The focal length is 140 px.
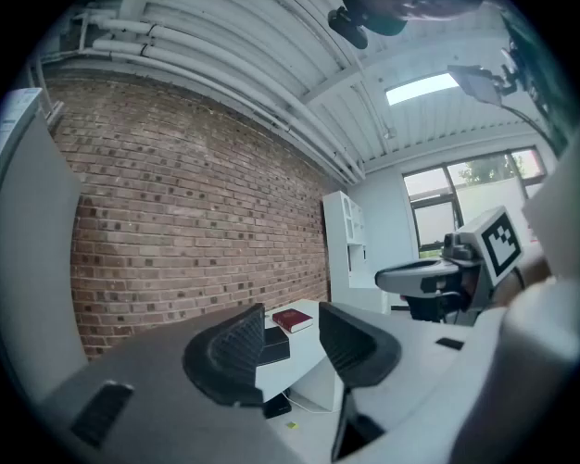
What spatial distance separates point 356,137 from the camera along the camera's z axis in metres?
1.91

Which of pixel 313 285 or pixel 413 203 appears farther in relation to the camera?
pixel 413 203

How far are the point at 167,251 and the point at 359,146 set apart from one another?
2954 millimetres

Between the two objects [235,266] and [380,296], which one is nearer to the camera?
[235,266]

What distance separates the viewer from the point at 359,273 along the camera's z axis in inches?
69.86

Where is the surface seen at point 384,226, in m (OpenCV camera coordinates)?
(1.729, -0.103, 2.276)

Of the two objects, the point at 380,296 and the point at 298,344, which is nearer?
the point at 298,344

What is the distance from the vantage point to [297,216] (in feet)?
4.81

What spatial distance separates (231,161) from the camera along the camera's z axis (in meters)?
0.98

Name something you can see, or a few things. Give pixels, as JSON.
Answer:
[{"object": "black box", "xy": [272, 340]}]

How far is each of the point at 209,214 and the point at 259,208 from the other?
0.41 m

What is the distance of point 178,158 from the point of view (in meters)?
0.69

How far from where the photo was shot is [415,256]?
1865 millimetres

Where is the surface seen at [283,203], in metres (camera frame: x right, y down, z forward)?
(-0.059, -0.282, 1.341)

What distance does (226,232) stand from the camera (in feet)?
2.91

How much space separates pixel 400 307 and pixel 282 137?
10.380ft

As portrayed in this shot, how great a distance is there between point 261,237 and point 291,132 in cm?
123.8

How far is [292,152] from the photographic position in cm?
160.9
